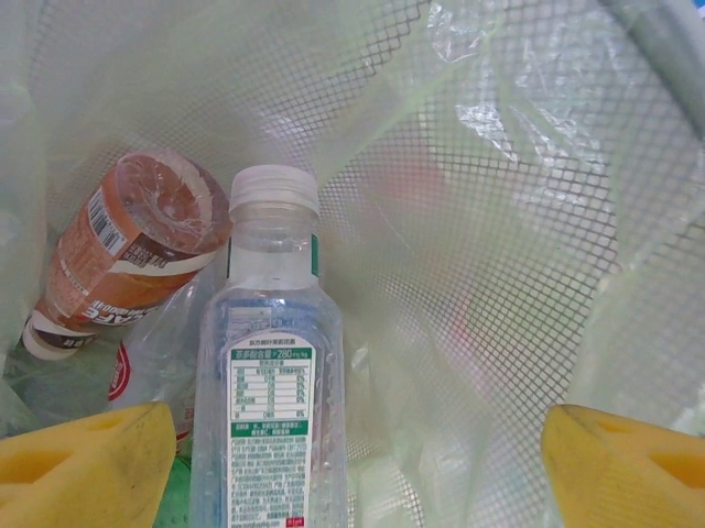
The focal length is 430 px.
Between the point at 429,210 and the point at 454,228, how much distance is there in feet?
0.04

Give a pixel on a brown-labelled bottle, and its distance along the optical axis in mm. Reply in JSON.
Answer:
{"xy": [121, 253], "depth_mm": 172}

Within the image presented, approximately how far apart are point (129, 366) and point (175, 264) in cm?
10.0

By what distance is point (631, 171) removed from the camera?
0.344 ft

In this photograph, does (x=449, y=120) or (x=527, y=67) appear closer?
(x=527, y=67)

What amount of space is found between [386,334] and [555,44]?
0.517 feet

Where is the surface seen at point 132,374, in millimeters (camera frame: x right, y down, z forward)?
(-125, 63, 244)

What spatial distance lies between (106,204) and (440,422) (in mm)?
163

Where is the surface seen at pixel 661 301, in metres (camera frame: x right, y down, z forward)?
(0.075, 0.009, 0.104)

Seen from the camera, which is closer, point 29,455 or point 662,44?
point 29,455

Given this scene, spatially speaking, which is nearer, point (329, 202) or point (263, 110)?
point (263, 110)

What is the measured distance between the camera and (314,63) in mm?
133

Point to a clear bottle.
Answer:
[270, 385]

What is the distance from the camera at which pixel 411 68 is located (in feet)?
0.40

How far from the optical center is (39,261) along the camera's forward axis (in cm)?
19.9

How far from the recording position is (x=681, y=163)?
0.10 meters

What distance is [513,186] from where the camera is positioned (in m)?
0.13

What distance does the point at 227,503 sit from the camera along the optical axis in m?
0.14

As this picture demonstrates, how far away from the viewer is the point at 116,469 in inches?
2.78
